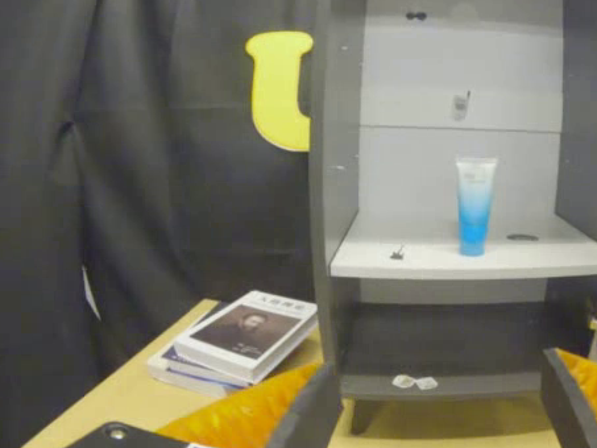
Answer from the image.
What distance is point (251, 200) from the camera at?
about 1.130m
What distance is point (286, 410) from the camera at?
about 0.126m
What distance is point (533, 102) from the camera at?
about 0.678m
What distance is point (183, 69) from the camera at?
about 1.081m
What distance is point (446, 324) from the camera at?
about 0.765m
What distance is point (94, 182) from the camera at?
about 1.175m
